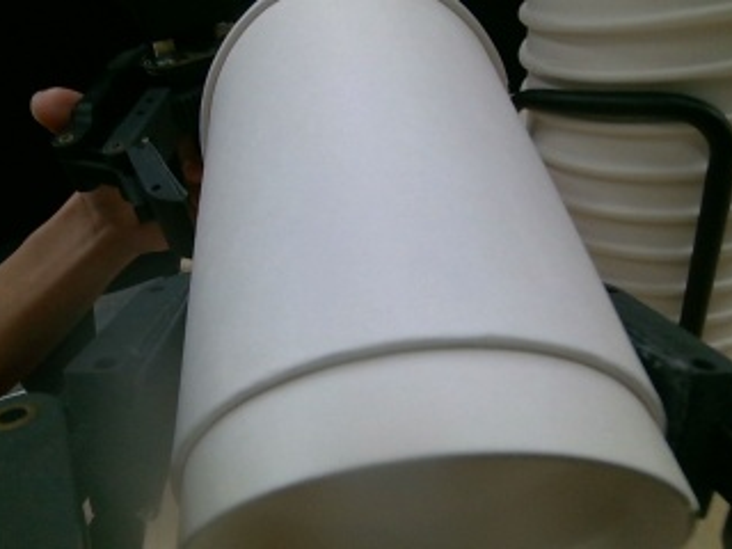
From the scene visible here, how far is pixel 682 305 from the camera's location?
0.539 ft

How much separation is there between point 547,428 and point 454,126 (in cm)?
4.5

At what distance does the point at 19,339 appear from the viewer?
0.831ft

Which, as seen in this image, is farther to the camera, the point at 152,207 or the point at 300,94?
the point at 152,207

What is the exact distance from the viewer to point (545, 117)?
0.529ft

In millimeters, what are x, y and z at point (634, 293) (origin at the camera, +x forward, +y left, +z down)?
(167, -87, 6)

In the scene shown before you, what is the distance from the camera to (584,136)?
0.503ft

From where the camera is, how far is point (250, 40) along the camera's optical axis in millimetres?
97

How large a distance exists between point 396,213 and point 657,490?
4.1 centimetres

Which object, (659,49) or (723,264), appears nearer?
(659,49)

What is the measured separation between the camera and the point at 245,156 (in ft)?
0.25

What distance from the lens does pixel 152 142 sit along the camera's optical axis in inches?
6.10

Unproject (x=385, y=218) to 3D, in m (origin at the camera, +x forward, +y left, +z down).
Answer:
(0.060, -0.002, -0.007)

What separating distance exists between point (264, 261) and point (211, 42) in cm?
18.2

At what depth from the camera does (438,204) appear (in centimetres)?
6.3

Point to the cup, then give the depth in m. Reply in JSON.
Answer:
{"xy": [396, 298], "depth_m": 0.053}

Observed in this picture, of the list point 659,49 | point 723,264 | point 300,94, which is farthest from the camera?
point 723,264
